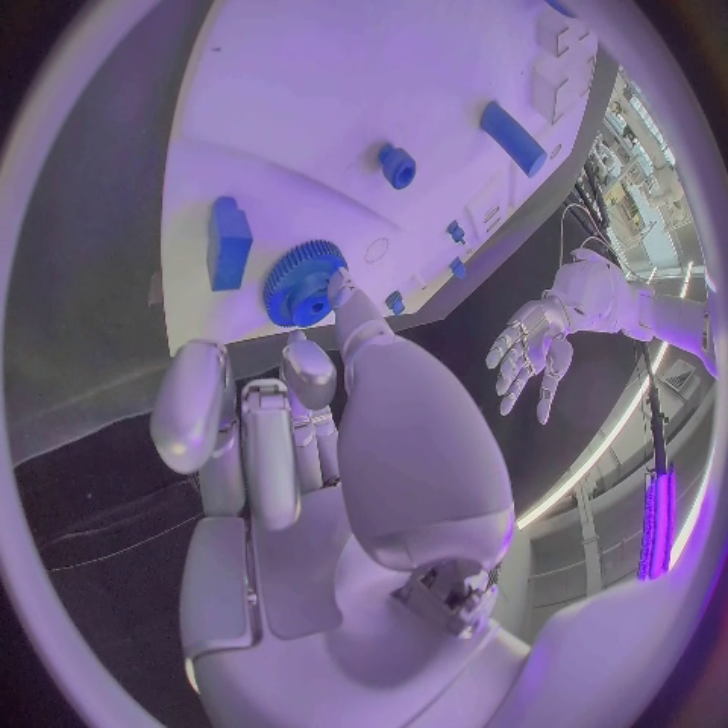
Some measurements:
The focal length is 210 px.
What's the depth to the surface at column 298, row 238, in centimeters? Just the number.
10.4
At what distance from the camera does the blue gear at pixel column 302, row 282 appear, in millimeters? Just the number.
119
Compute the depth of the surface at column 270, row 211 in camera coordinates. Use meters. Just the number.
0.081
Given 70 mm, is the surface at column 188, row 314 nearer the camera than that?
no
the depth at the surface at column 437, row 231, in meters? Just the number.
0.183
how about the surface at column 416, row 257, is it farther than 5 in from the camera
yes
